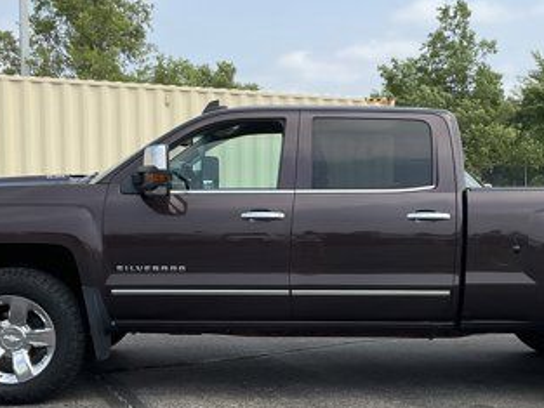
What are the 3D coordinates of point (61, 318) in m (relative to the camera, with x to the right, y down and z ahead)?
(-1.29, 0.71, 5.95)

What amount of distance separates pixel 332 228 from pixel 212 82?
4516 cm

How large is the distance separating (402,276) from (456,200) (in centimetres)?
59

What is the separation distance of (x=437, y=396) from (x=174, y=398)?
5.61 feet

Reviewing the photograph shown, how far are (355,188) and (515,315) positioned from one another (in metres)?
1.30

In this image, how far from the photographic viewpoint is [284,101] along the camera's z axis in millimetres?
15158

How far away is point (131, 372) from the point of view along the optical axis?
7070 millimetres

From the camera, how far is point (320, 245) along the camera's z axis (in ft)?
19.6

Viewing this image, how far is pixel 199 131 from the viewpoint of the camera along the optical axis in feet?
20.4

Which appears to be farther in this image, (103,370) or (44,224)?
(103,370)

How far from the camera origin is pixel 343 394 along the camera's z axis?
20.3 feet

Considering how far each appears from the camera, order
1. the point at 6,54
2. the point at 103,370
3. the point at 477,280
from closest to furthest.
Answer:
the point at 477,280 < the point at 103,370 < the point at 6,54

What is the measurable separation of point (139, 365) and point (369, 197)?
2.45m

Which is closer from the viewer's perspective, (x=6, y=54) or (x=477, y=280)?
(x=477, y=280)

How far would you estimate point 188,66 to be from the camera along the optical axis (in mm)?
39977

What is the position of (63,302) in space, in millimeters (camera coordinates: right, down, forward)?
(-1283, 614, 5961)

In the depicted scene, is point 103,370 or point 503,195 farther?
point 103,370

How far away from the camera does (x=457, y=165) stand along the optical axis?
6091 millimetres

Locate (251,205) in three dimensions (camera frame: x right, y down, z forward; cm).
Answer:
(-13, 1, 602)

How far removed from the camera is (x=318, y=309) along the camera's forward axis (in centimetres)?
599

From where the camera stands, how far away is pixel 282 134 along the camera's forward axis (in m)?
6.25

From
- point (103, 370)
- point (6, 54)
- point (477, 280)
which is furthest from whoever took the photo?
point (6, 54)

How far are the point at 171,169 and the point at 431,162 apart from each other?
166cm
